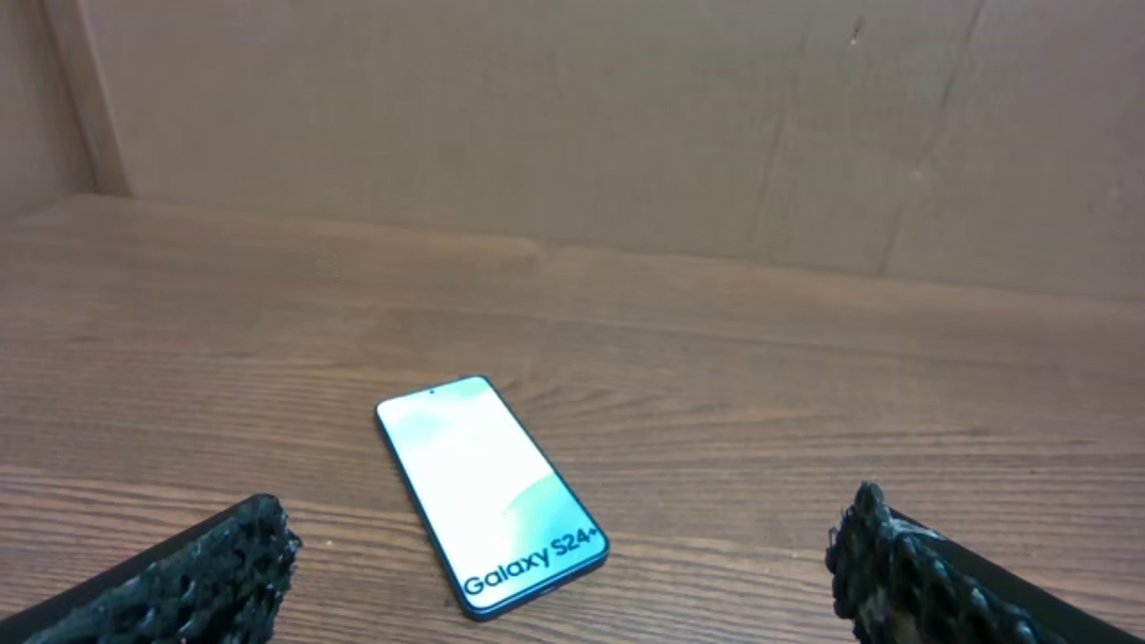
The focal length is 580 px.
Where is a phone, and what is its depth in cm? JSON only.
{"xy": [514, 530], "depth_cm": 28.5}
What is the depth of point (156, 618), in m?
0.067
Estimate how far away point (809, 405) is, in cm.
40.9
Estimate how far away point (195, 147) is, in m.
0.604
